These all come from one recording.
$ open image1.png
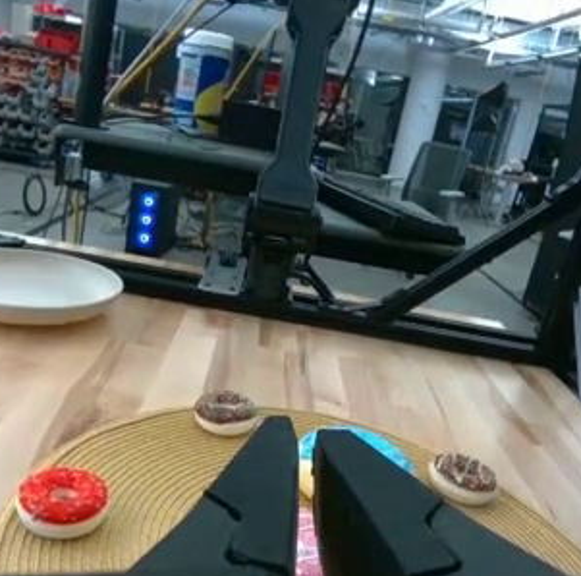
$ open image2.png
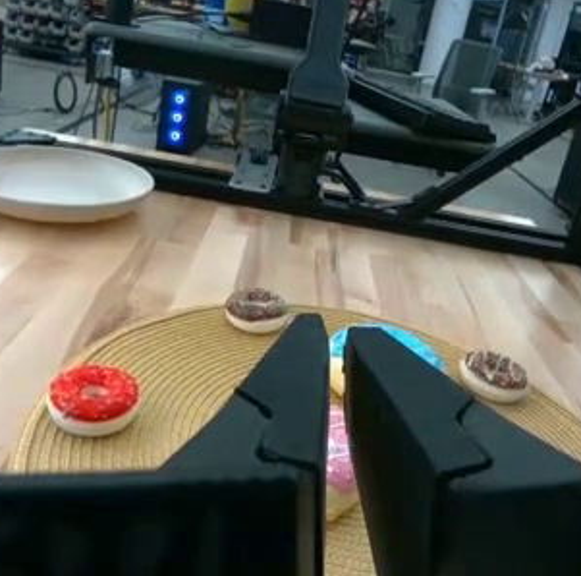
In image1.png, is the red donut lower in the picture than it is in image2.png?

yes

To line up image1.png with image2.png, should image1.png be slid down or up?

up

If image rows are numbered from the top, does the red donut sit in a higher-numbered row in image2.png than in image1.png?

no

